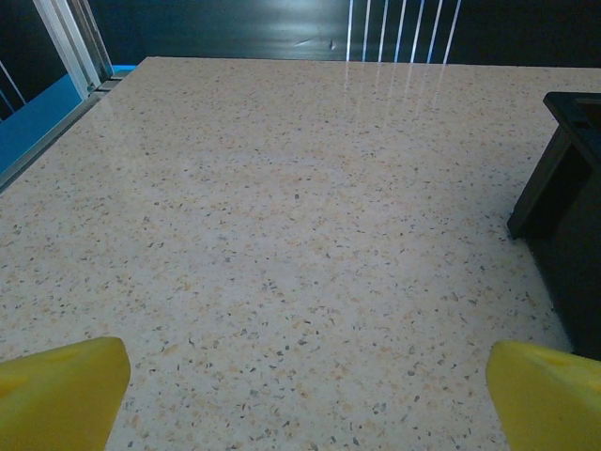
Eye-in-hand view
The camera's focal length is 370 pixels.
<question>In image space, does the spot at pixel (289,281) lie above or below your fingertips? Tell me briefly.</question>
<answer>In the shot, the spot at pixel (289,281) is above the fingertips.</answer>
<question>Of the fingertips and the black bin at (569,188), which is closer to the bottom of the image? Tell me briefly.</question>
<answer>The fingertips are nearer the bottom of the image than the black bin at (569,188).</answer>
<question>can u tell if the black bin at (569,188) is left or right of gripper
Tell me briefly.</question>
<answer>From what I can see, right.</answer>
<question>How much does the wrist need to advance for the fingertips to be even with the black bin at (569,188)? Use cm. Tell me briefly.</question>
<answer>I'd say 10.3 cm.</answer>
